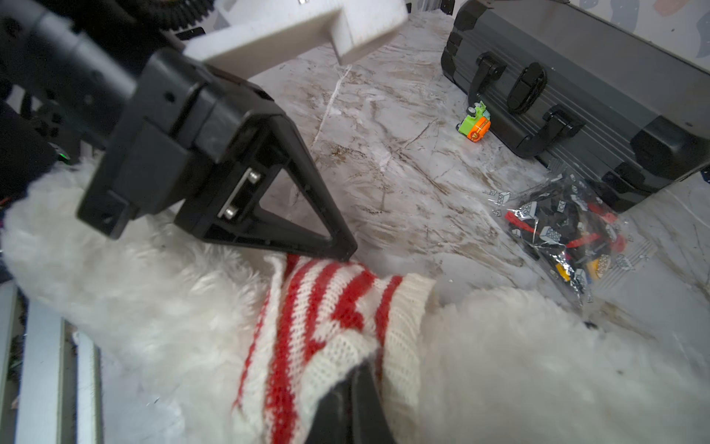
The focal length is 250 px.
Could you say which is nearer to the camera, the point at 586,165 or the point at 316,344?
the point at 316,344

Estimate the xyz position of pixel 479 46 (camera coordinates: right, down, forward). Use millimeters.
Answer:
(187, -231, 357)

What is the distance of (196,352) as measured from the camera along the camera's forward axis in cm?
11.2

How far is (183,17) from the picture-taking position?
0.103m

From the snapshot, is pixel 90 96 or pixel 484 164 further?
pixel 484 164

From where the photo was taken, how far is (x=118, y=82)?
0.302 feet

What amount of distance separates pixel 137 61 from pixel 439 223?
252 mm

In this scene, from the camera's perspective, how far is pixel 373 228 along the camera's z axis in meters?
0.252

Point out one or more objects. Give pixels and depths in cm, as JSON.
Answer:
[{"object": "closed grey case", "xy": [576, 77], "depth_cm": 27.4}]

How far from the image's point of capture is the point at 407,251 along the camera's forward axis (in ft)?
0.795

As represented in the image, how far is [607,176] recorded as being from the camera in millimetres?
270

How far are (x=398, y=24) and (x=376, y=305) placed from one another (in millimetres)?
110

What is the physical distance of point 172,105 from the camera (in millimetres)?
75

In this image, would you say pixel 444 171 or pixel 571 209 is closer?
pixel 571 209

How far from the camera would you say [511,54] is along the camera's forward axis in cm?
32.2

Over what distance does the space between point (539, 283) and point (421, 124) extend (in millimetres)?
232

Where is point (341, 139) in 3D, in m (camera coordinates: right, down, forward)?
(-0.010, -0.096, 0.321)

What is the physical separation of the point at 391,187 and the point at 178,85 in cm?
23.4
